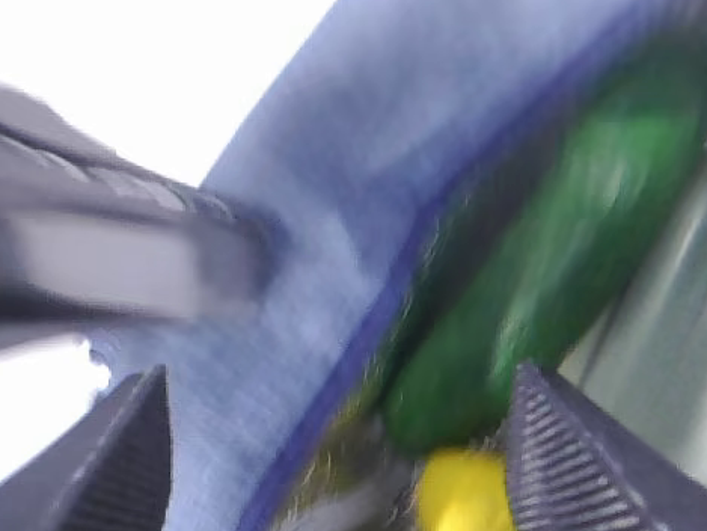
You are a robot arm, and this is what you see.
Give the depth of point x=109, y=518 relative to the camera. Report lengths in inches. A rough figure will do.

4

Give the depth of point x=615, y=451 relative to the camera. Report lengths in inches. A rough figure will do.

4

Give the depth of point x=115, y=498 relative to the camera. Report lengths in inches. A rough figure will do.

4

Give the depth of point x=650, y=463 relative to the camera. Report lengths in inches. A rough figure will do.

3

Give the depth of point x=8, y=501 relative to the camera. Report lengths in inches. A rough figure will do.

3

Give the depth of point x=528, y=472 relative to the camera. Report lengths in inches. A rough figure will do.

4

